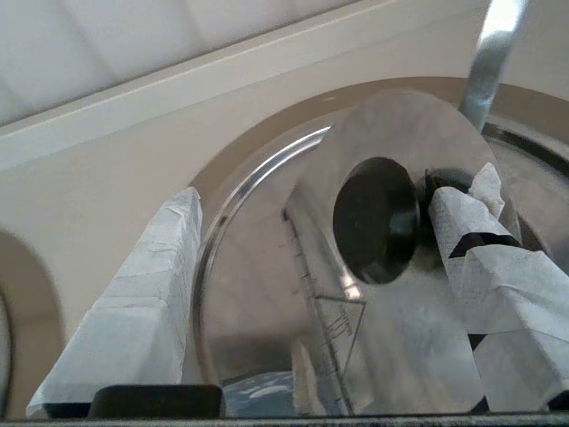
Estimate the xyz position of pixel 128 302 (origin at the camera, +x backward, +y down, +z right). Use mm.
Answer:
(-70, 16, -29)

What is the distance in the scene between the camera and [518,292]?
0.228ft

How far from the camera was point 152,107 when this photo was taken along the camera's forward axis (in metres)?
0.296

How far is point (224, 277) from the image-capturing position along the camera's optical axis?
223mm

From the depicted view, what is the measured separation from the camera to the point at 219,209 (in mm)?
240

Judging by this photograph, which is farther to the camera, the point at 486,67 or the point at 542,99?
the point at 542,99

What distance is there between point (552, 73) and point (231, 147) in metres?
0.213

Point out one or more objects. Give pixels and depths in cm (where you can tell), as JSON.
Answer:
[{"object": "black knob", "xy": [376, 219]}, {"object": "lid", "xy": [258, 285], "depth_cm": 21.6}, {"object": "ring", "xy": [554, 116]}]

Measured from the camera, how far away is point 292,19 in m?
0.300

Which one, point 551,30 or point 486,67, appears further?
point 551,30

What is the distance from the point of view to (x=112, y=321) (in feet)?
0.216

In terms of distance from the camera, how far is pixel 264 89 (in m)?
0.290

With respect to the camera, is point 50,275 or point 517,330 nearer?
point 517,330

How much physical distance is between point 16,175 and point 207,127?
0.165 meters

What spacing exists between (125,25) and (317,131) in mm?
169

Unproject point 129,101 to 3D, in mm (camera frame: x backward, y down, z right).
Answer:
(-288, -84, -117)

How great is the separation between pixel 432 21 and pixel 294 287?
226 mm

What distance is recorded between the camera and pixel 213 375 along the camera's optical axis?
194mm
